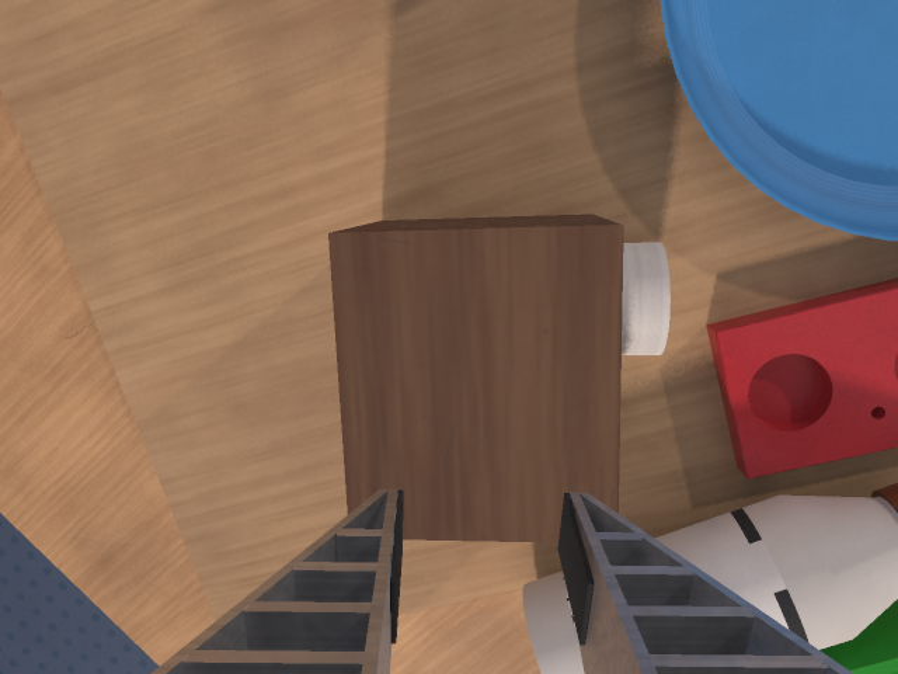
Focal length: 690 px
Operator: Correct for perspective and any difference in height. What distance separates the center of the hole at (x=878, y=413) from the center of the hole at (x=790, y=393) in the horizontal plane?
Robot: 29 mm
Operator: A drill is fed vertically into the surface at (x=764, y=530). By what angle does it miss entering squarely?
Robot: 71 deg
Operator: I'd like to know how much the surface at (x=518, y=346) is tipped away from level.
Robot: 0 deg
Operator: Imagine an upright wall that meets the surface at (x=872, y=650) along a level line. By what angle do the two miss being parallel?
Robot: 0 deg
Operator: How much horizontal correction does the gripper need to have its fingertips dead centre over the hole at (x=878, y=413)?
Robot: 123 mm
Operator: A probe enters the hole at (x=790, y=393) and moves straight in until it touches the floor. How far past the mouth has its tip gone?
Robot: 8 mm
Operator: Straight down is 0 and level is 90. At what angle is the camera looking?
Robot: 13 deg
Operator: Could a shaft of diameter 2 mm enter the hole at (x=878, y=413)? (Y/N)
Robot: Y
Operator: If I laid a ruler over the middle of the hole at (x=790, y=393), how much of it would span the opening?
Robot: 26 mm
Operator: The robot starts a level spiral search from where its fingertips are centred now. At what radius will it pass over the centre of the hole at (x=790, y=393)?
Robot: 95 mm
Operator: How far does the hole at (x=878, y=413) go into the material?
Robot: 4 mm
